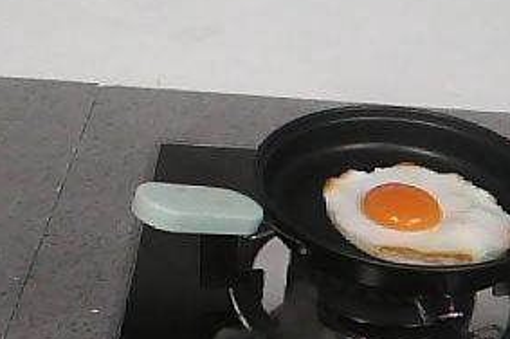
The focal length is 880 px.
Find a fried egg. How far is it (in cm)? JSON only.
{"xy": [404, 213], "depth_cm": 46.6}
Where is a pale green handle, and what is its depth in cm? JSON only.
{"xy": [197, 210], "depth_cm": 39.6}
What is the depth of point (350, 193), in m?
0.484
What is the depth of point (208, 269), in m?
0.493
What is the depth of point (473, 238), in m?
0.454
